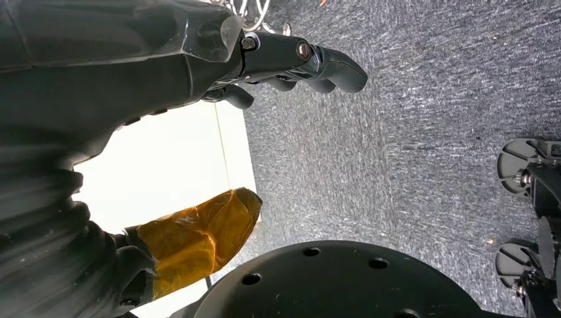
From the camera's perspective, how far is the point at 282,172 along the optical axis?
104.3 cm

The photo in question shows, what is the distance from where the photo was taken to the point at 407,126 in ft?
1.929

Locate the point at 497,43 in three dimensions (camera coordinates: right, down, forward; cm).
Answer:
(32.8, -17.8, 42.8)

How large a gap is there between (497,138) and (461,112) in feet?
0.233

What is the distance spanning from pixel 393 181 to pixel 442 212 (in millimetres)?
120

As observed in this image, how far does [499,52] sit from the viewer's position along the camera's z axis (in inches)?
16.86

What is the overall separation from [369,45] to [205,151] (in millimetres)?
790

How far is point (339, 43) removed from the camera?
68.6 centimetres

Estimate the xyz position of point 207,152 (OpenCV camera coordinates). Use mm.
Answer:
(-304, -35, 1196)

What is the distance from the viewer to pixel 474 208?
0.514m

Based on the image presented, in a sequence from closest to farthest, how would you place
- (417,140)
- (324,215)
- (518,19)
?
(518,19)
(417,140)
(324,215)

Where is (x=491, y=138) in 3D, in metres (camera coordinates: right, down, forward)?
(0.345, -0.038, 0.462)

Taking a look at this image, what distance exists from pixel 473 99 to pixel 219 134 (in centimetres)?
94.9

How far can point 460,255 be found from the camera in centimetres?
55.6

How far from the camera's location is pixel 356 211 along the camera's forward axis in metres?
0.776

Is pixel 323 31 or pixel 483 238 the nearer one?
pixel 483 238

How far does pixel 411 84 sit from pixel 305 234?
63.0 centimetres

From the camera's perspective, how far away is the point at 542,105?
402 millimetres

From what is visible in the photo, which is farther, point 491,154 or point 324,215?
point 324,215

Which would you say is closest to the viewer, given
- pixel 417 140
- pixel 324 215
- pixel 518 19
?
pixel 518 19

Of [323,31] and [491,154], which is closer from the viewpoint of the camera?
[491,154]

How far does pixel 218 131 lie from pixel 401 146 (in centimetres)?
81.0

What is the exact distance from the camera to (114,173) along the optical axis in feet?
3.250
